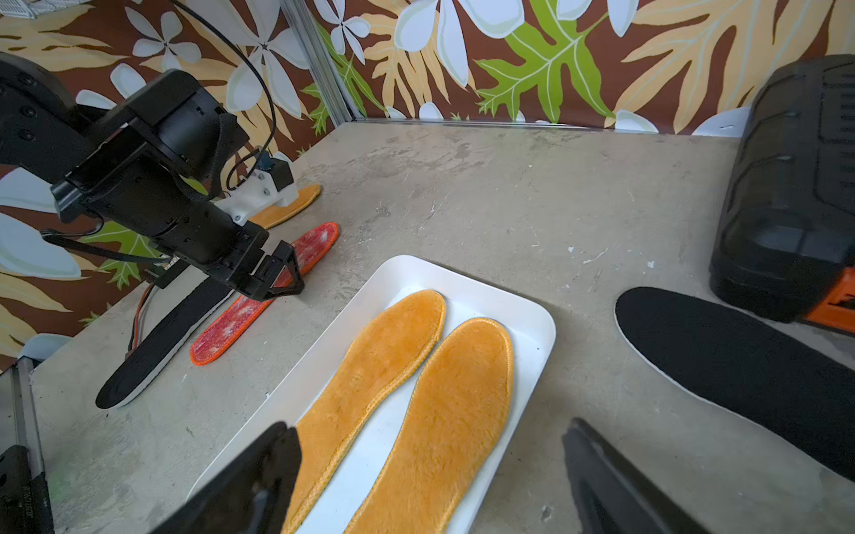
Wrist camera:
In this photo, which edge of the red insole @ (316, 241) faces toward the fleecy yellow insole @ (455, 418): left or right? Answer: Right.
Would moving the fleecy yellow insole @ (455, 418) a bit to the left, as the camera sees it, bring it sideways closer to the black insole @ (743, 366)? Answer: No.
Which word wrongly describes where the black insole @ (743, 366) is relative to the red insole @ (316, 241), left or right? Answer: Left.
